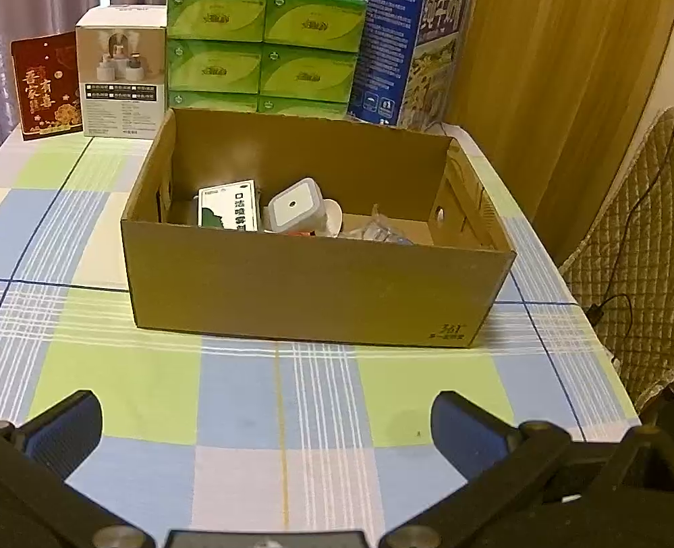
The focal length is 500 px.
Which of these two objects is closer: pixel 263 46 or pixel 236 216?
pixel 236 216

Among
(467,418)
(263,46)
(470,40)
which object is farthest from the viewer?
(470,40)

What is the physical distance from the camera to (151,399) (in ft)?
1.26

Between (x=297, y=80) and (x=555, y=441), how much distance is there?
25.39 inches

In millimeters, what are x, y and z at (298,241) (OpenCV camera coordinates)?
(-29, -25, 376)

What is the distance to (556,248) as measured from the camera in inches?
46.20

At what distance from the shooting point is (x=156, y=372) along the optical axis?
406mm

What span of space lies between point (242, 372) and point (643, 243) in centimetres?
85.4

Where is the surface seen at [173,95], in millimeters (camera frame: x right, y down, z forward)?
(-220, -248, 638)

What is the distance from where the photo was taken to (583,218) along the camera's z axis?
1.12 m

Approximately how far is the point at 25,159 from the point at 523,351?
0.68m

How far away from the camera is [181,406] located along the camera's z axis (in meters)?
0.39

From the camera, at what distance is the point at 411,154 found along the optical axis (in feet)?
1.85

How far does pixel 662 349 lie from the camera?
0.81 metres

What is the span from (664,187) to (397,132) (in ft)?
2.14

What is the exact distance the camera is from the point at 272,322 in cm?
43.8

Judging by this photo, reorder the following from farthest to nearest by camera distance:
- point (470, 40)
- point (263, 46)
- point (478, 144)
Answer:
1. point (478, 144)
2. point (470, 40)
3. point (263, 46)

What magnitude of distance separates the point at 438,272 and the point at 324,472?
185 mm

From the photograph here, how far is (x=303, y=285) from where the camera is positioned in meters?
0.41

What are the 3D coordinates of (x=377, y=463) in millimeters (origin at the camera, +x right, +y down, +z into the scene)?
(35, 152, 384)

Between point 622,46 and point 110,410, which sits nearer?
point 110,410

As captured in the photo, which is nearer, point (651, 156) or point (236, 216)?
point (236, 216)

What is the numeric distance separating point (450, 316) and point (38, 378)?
371mm
